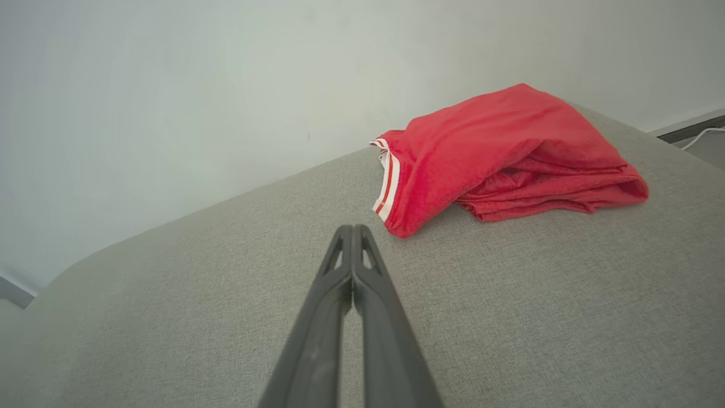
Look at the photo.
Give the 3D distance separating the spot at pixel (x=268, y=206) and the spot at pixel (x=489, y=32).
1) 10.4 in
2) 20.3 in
2
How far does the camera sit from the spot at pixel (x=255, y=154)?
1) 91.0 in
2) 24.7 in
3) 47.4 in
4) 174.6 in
2
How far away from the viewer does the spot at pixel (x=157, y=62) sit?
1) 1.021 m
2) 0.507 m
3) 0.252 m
2
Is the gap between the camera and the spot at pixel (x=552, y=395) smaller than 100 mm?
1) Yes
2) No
2
